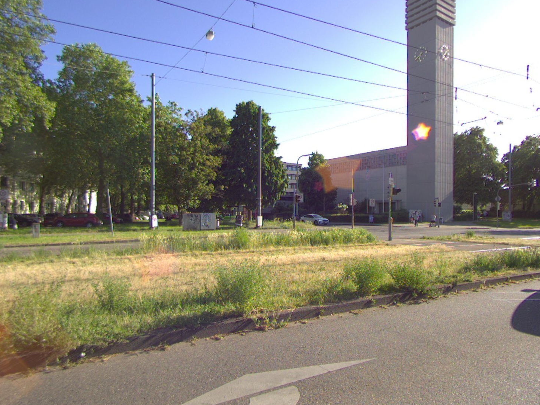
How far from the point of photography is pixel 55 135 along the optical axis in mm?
33077

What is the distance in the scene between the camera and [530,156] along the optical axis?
65185 mm

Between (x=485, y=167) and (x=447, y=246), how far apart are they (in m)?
61.4

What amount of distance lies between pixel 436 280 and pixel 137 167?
37010 mm

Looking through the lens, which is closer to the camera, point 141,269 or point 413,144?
point 141,269

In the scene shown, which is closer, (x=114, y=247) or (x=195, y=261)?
(x=195, y=261)

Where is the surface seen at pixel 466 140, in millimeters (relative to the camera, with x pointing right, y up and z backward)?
(36046, 10941, -67848)

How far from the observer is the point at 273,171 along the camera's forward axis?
160 ft

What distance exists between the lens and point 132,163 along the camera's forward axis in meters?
38.2

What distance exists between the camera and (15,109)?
2717cm

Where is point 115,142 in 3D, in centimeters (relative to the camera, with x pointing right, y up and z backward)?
(-1668, 624, -3941)

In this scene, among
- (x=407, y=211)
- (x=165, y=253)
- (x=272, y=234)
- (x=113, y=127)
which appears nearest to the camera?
(x=165, y=253)

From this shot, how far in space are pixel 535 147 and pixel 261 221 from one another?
56926 millimetres

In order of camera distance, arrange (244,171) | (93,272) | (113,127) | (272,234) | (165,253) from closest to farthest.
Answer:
(93,272) < (165,253) < (272,234) < (113,127) < (244,171)

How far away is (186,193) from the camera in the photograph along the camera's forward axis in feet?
106

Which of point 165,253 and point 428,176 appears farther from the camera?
point 428,176

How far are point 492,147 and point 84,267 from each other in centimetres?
7694

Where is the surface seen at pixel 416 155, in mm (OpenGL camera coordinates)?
(23309, 7151, -58725)

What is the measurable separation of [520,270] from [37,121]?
3793 cm

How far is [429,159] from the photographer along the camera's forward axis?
56923mm

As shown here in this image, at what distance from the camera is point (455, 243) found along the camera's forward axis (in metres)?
15.8

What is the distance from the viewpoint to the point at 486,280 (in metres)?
7.36

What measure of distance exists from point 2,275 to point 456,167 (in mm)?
72865
